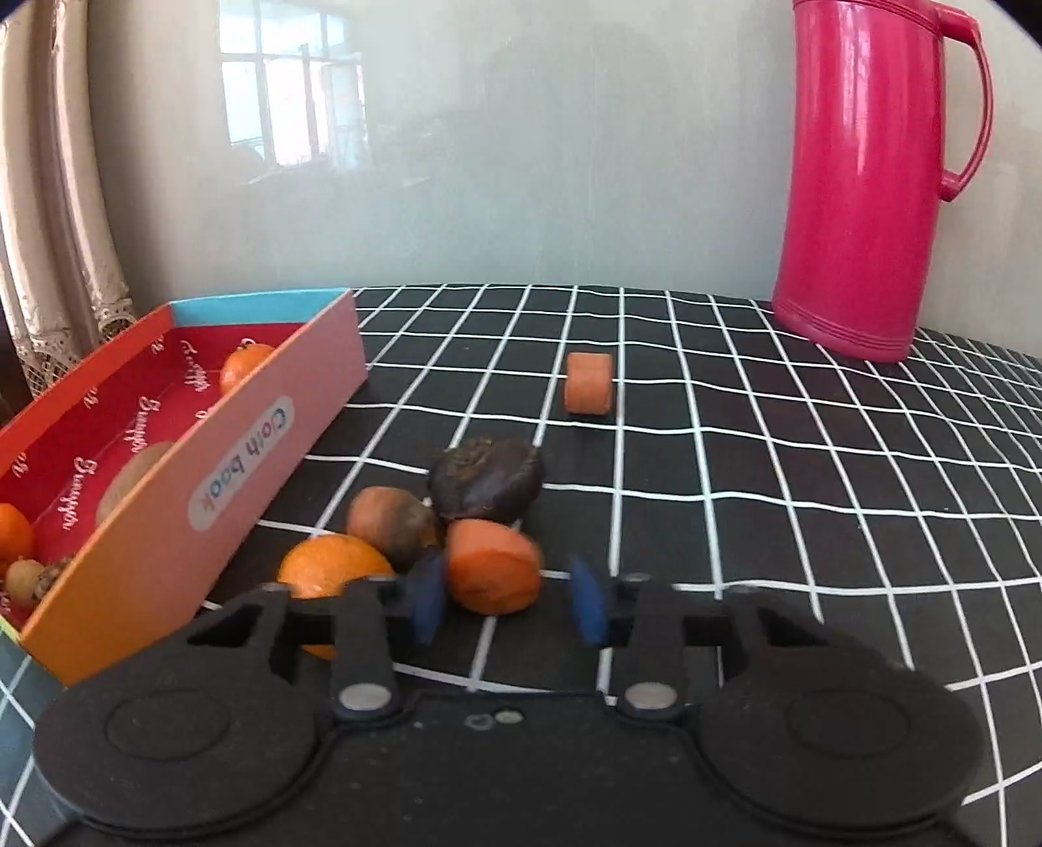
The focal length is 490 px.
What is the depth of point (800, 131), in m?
0.26
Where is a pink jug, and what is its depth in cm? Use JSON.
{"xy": [865, 184], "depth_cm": 23.4}
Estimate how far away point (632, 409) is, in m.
0.25
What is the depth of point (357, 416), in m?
0.25
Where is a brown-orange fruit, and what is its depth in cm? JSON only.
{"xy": [392, 524], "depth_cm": 15.3}
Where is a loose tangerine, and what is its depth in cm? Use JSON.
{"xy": [328, 565], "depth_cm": 12.2}
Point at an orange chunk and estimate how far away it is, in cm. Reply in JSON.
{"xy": [493, 574], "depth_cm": 14.3}
